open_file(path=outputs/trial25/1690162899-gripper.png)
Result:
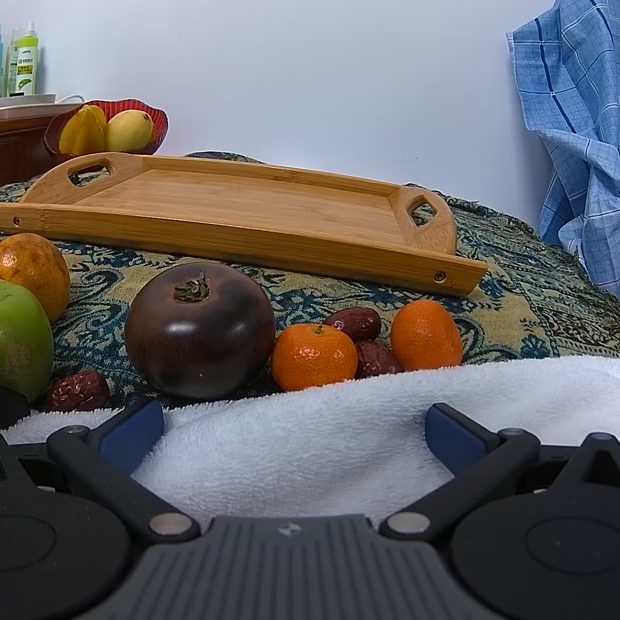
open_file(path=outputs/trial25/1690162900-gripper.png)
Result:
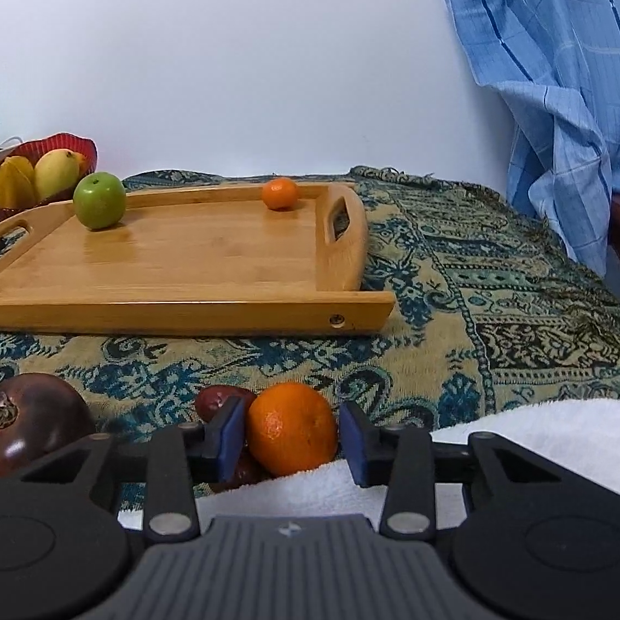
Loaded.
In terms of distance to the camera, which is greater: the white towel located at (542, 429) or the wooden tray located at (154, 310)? The wooden tray
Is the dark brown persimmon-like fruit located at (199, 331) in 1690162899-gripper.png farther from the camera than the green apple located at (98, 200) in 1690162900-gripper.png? No
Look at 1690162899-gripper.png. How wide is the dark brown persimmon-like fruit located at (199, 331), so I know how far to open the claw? 6.2 centimetres
